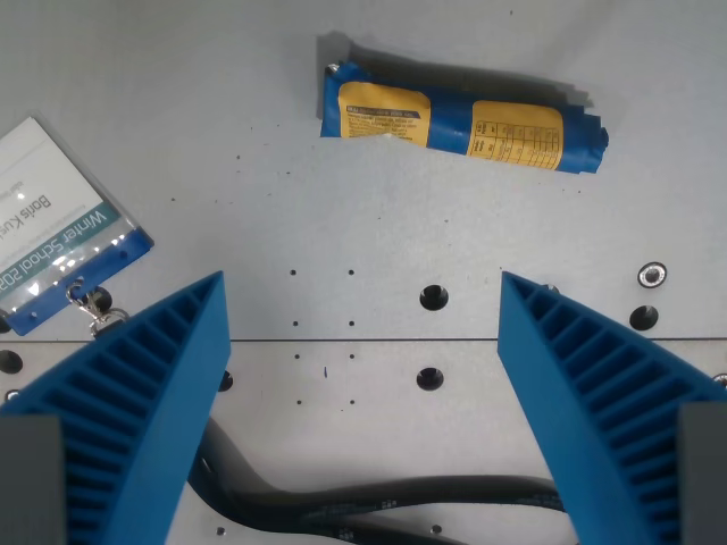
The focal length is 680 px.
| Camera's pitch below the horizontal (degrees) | 65° |
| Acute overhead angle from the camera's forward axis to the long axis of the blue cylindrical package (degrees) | 81° |
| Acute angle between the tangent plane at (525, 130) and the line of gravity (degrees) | 58° |
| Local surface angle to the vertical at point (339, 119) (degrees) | 62° |
